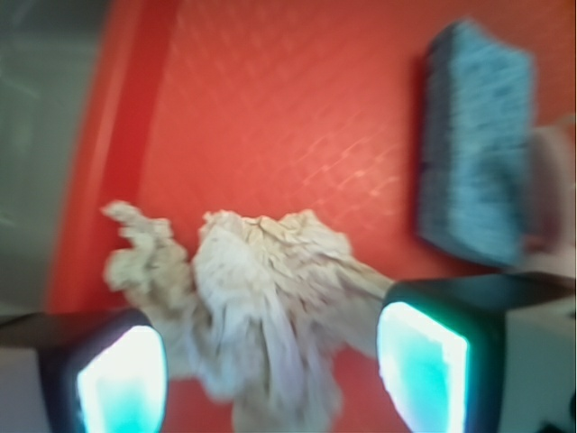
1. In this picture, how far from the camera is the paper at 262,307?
9.6 cm or so.
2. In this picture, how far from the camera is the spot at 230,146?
11.0 cm or so.
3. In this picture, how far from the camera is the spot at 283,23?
11.1 cm or so.
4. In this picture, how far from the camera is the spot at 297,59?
11.0 cm or so.
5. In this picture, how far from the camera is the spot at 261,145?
11.0 cm or so.
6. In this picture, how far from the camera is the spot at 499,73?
9.0 cm or so.
